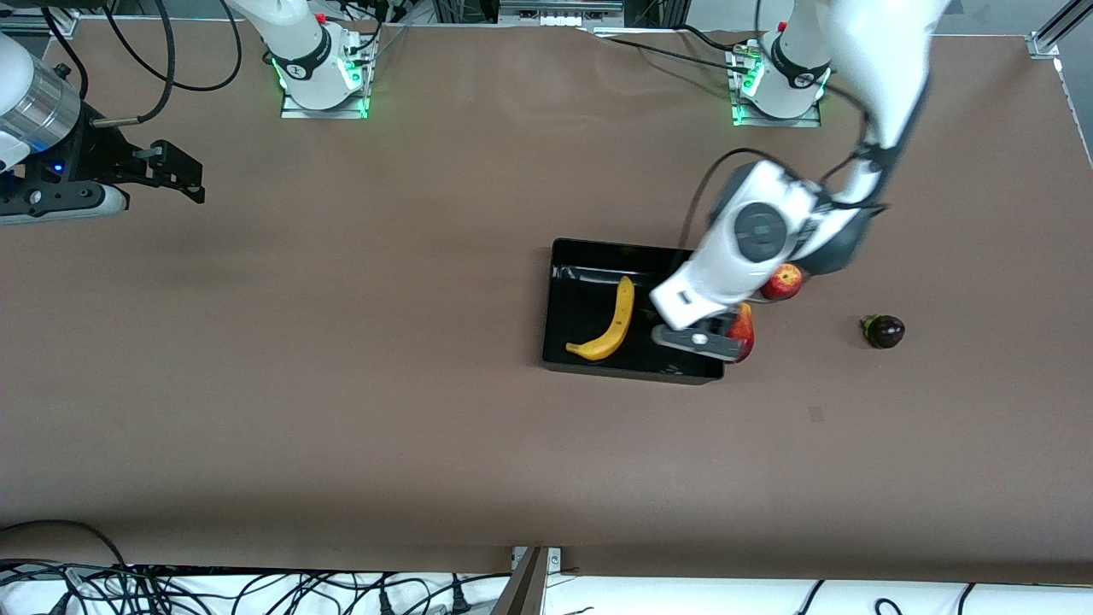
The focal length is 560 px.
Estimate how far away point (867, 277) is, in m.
1.132
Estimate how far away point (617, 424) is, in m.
1.038
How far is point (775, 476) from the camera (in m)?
1.009
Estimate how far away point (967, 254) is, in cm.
114.9
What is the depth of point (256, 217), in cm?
117.5
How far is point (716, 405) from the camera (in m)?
1.048
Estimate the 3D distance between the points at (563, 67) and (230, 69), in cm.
77.8
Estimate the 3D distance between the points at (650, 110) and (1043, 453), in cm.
101.4
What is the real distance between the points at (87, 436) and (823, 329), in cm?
141.4
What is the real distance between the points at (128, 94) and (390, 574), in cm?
121.1
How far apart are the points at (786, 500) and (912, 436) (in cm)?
27.3
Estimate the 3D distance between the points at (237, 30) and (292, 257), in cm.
62.3
